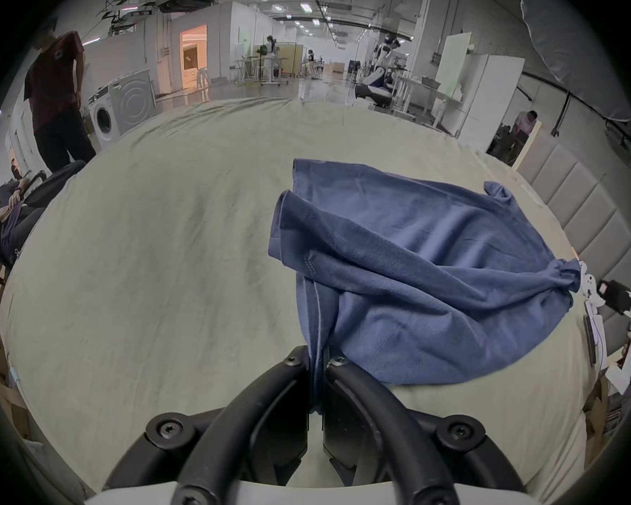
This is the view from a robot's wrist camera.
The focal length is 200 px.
Determine whether the spot at x=443, y=402 is positioned at a distance of less than 280 mm from the camera. Return a boolean.
Answer: True
Who is nearer to the camera, the spot at x=267, y=100 or the spot at x=192, y=262?
Answer: The spot at x=192, y=262.
How far into the scene is the spot at x=197, y=120, counting from the camera?
Answer: ~486 mm.
Do you think the spot at x=395, y=271 or the spot at x=420, y=178 is closer to the camera?
Answer: The spot at x=395, y=271.
I want to know how far the spot at x=214, y=220 is from the camera.
Answer: ~223 mm.
Estimate the distance that separates the spot at x=192, y=262 and the spot at x=197, y=120.
Answer: ~585 mm.
